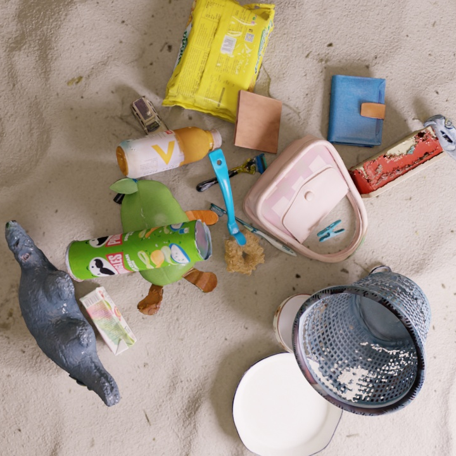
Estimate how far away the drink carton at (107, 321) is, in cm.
104.8
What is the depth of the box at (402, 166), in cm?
109.4
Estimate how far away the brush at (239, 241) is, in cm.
102.9
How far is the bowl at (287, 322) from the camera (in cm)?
107.6
